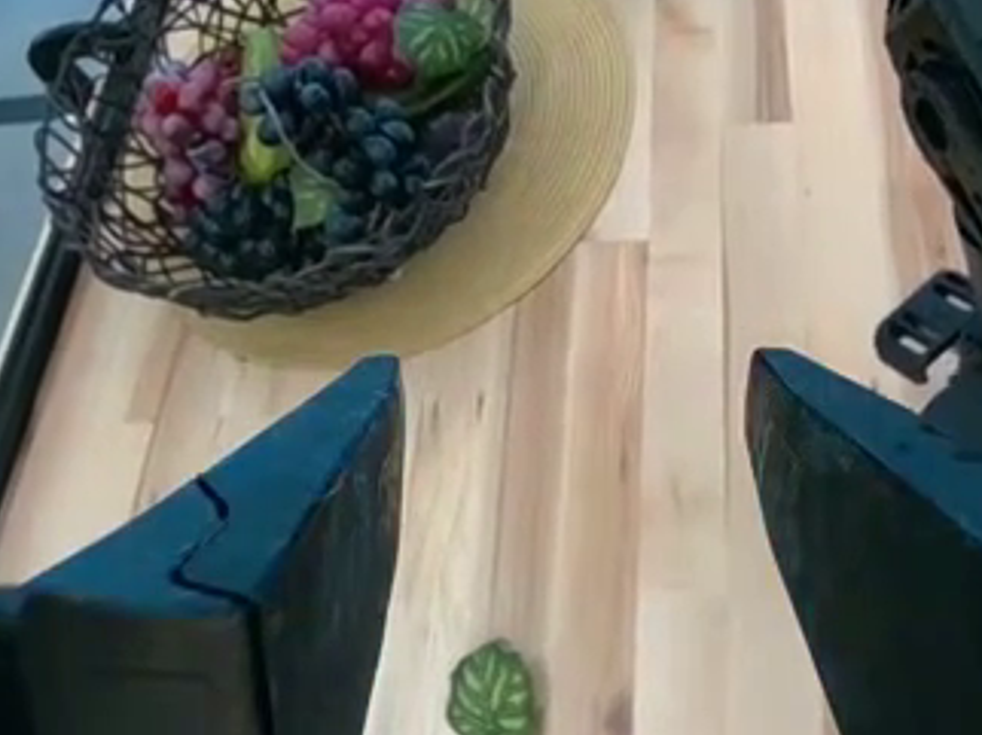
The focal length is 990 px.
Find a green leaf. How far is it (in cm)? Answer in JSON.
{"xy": [489, 706], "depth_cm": 47.9}
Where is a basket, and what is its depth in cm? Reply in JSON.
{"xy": [205, 1], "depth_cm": 72.0}
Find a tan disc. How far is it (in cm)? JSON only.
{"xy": [495, 251], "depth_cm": 62.2}
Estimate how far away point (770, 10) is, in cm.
66.4
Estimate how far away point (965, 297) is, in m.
0.455
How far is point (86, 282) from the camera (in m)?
0.701
